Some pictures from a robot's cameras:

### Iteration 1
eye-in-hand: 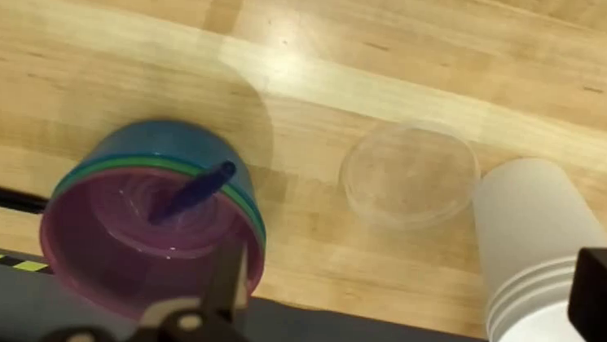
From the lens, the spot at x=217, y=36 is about 30.6 centimeters away.
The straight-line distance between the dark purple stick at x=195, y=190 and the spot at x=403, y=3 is 13.5 centimeters.

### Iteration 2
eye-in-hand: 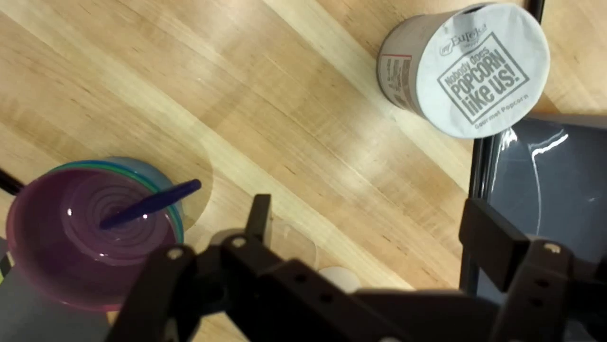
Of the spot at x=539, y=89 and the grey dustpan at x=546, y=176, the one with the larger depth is the grey dustpan at x=546, y=176.
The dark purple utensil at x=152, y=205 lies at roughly 22.9 centimeters from the camera.
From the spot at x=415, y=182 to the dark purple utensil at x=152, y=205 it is 22.6 centimeters.
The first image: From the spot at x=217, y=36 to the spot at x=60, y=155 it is 12.8 centimeters.

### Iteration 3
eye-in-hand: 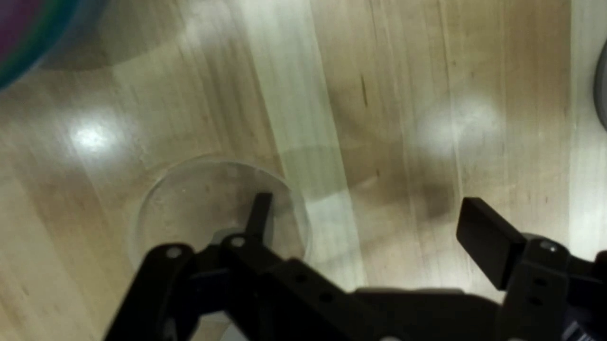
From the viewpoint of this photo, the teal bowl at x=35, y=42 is 8.4 centimeters away.
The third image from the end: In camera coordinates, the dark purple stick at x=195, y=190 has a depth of 25.4 centimeters.

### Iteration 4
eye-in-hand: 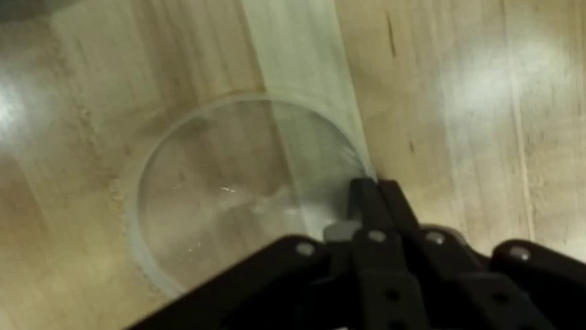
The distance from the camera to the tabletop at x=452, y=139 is 17.2 centimeters.
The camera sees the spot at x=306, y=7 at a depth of 15.2 centimeters.
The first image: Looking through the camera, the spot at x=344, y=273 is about 42.4 centimeters away.

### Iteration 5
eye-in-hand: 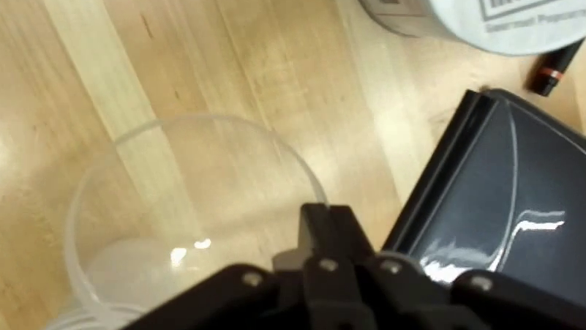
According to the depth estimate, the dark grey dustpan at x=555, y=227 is 32.1 centimeters from the camera.
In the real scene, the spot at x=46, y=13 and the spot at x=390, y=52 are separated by 17.4 centimeters, point to point.
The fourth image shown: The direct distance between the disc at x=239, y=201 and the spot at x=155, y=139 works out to 3.5 centimeters.
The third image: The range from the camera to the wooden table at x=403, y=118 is 15.4 centimeters.
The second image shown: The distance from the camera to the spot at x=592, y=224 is 34.3 centimeters.
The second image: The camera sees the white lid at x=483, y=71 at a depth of 20.3 centimeters.
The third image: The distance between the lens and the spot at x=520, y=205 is 17.2 centimeters.
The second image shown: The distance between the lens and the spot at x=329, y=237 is 33.9 centimeters.
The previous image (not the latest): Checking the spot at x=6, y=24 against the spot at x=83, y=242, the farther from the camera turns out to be the spot at x=83, y=242.
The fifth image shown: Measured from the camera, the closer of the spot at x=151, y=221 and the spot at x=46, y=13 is the spot at x=46, y=13.
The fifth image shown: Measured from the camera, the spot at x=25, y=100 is 26.6 centimeters away.
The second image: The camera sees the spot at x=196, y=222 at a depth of 32.6 centimeters.
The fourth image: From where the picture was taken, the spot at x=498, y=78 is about 16.6 centimeters away.
